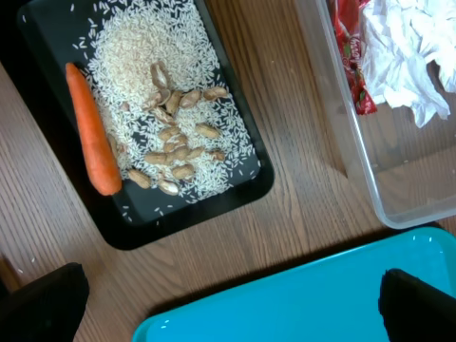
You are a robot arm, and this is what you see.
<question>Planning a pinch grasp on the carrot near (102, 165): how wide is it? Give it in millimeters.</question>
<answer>Just about 22 millimeters.</answer>
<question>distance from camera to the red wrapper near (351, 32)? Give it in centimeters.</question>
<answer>About 27.2 centimeters from the camera.</answer>
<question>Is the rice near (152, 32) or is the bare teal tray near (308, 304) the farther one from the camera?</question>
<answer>The bare teal tray.</answer>
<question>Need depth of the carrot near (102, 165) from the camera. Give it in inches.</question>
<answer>Depth: 12.1 inches.</answer>
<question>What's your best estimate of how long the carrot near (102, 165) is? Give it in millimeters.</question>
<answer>It's about 134 millimeters long.</answer>
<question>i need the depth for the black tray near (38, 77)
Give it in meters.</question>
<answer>It's roughly 0.302 meters from the lens.</answer>
